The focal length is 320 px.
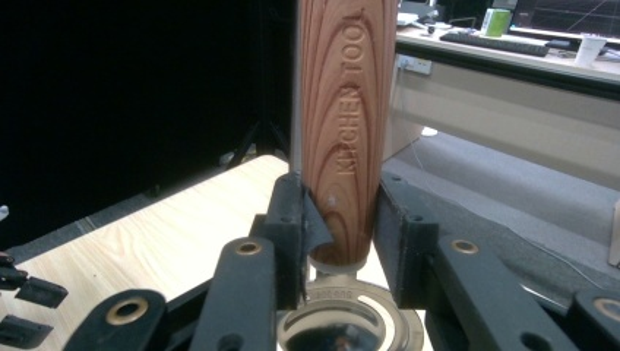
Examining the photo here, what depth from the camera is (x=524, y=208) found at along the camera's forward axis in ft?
6.925

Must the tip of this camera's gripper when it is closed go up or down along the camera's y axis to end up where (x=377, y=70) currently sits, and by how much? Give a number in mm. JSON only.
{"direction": "up", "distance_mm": 33}

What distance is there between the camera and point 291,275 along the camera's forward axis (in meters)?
0.079

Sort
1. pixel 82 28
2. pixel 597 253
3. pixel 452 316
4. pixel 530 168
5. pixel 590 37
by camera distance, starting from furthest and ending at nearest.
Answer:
pixel 530 168 → pixel 597 253 → pixel 590 37 → pixel 82 28 → pixel 452 316

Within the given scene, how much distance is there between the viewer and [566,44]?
178.9 centimetres

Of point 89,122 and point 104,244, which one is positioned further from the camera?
point 89,122

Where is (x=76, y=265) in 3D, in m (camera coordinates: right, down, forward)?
(-0.325, 0.126, 0.440)

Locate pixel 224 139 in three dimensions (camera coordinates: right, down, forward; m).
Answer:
(-0.444, -0.186, 1.664)

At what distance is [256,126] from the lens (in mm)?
1747

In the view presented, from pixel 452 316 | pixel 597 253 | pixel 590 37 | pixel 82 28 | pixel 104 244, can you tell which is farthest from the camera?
pixel 597 253

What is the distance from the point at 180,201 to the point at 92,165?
0.862 m

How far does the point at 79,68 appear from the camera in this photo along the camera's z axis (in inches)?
40.77

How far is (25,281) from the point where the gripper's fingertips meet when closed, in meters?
0.390

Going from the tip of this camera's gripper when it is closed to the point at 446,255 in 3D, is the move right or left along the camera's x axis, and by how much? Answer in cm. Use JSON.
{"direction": "right", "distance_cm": 2.1}

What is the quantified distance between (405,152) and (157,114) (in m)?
1.976

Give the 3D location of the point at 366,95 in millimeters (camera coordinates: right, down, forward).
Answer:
(15, -21, 83)

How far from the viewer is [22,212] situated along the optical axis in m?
1.082

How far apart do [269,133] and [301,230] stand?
1.715 m

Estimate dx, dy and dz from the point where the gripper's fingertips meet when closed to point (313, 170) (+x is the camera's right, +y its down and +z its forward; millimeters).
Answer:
(-8, -8, -20)

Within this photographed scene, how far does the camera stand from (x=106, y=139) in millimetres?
1191

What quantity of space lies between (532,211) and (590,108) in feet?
2.806

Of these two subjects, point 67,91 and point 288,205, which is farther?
point 67,91

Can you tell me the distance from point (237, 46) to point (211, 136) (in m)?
0.452

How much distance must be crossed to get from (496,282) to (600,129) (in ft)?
6.402

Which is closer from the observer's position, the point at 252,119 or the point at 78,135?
the point at 78,135

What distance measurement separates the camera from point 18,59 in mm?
915

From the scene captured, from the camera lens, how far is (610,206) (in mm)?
2187
